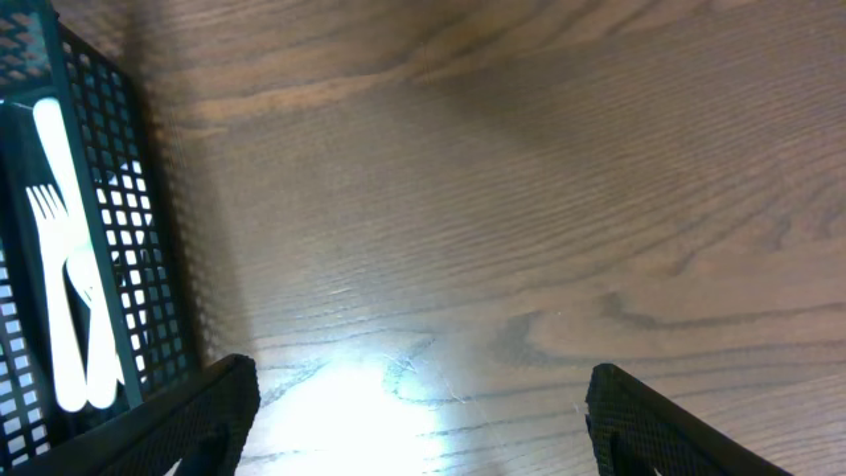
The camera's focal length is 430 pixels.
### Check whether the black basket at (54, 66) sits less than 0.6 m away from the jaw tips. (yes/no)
Yes.

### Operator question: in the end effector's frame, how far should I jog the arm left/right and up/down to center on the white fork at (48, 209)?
0.260 m to the left; 0.035 m down.

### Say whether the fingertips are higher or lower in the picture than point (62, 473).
Higher.

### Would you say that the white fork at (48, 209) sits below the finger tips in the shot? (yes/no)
No.

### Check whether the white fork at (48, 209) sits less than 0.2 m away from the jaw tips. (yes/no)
No.

